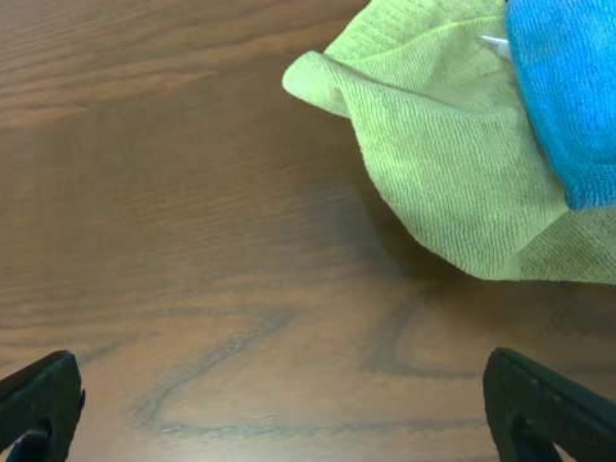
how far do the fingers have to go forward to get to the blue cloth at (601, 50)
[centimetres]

14.1 cm

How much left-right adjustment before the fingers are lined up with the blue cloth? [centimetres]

15.2 cm to the right

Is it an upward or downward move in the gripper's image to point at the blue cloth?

up

